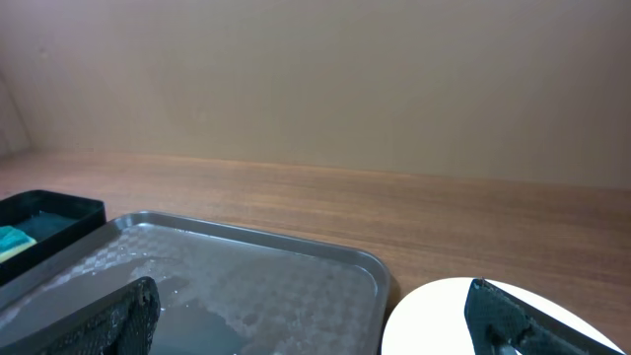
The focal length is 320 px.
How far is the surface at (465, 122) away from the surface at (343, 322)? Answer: 40.8 cm.
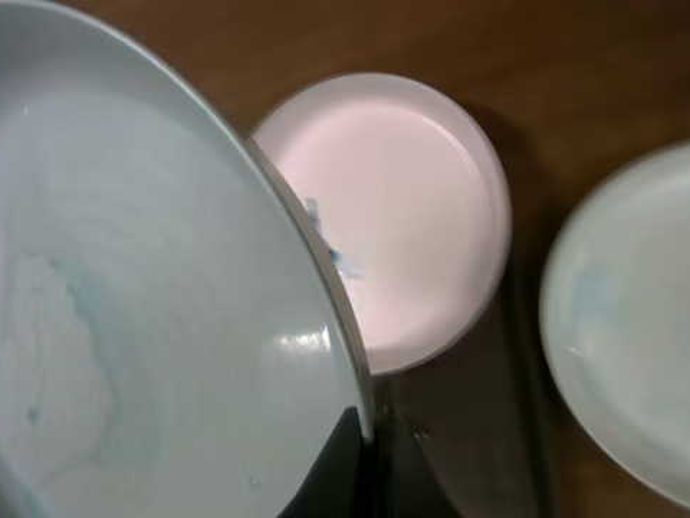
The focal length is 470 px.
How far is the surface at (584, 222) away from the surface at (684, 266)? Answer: 5.7 cm.
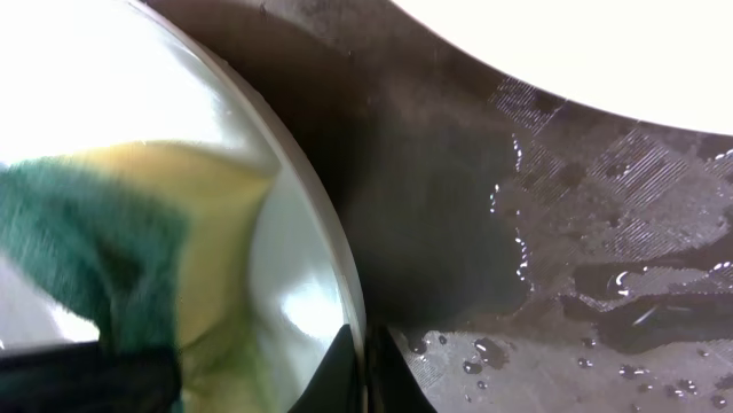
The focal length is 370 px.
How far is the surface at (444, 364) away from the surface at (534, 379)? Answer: 2.3 cm.
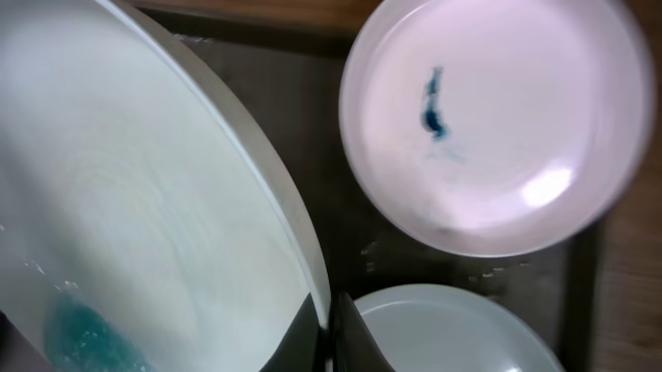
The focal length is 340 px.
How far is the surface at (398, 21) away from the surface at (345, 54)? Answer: 4.7 cm.
